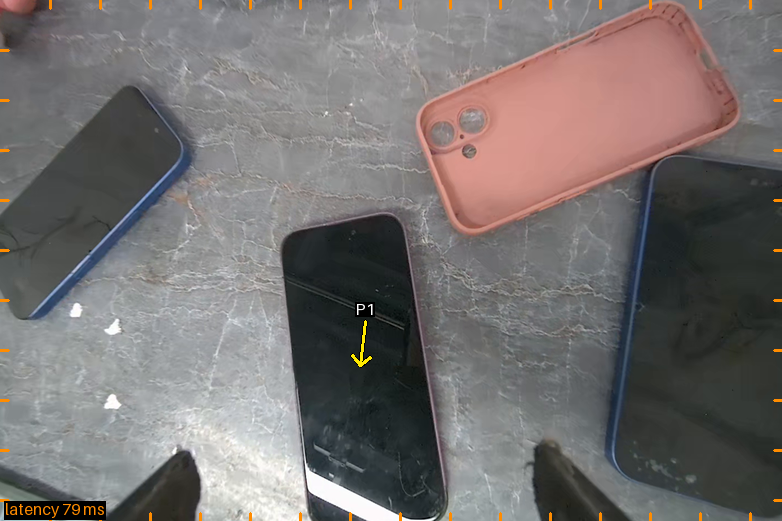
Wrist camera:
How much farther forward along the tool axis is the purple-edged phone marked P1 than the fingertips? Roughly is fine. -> About 9cm along the axis.
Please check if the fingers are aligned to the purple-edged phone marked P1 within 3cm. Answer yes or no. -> No.
